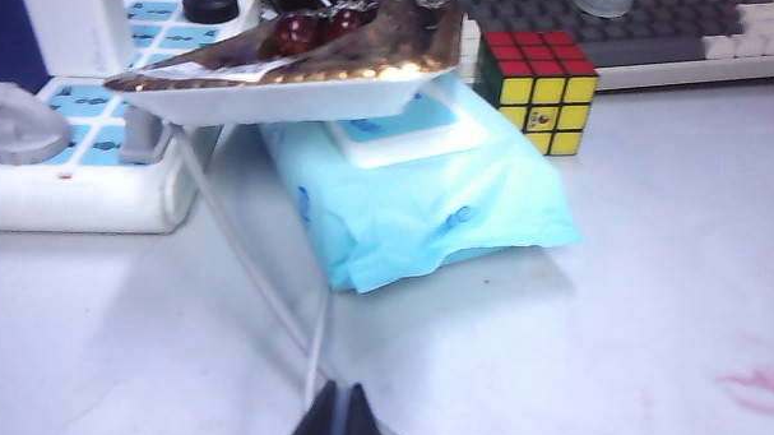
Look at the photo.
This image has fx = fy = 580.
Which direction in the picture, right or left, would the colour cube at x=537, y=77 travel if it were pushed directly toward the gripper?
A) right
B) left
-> B
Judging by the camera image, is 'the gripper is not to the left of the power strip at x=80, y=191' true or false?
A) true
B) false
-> A
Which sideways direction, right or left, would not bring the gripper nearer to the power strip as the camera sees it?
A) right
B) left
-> A
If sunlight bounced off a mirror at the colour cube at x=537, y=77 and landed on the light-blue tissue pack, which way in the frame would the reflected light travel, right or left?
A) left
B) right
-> A
